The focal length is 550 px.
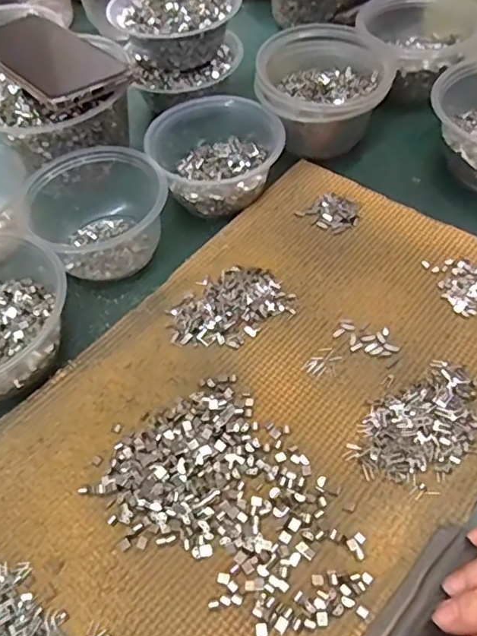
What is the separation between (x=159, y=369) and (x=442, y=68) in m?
0.386

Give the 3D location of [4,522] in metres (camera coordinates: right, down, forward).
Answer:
(-0.142, 0.124, 0.328)

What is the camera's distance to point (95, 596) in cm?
29.8

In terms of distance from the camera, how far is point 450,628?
0.845 feet

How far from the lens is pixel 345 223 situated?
453mm

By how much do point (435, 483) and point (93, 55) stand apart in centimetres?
42.8

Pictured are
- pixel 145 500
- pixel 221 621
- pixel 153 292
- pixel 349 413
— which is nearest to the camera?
pixel 221 621

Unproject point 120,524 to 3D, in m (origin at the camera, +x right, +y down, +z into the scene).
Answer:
(-0.069, 0.121, 0.320)

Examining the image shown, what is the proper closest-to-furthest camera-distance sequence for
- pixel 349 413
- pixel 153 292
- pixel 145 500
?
pixel 145 500 < pixel 349 413 < pixel 153 292

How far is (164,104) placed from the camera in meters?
0.565

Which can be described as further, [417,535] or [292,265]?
[292,265]

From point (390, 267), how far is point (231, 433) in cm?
18.2

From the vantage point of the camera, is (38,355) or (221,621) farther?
(38,355)

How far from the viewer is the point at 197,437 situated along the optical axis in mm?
347

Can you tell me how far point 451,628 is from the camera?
25.7cm

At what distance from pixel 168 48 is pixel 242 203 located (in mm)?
165

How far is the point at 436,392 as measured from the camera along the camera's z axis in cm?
35.4

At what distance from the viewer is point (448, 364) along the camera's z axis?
14.44 inches

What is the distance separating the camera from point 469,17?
544 mm

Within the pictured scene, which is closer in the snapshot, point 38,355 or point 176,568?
point 176,568

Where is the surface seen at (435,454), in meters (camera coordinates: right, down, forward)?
(0.118, 0.081, 0.331)

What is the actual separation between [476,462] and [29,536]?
0.268m

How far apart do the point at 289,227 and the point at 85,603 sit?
31.0cm
